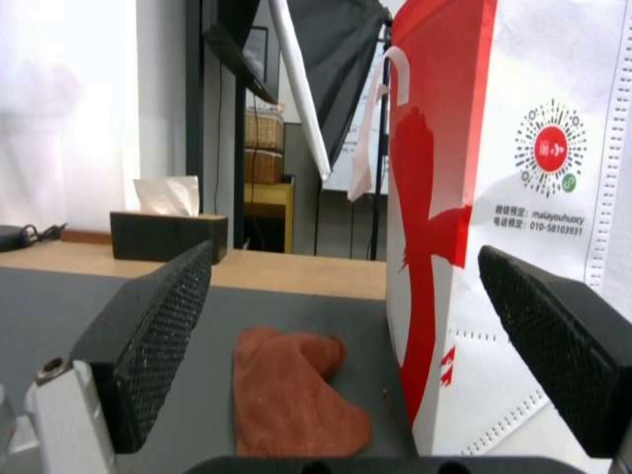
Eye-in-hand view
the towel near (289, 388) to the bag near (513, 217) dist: 186 millimetres
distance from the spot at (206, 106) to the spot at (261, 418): 957 millimetres
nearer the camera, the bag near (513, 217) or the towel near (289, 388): the bag
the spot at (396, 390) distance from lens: 345 millimetres
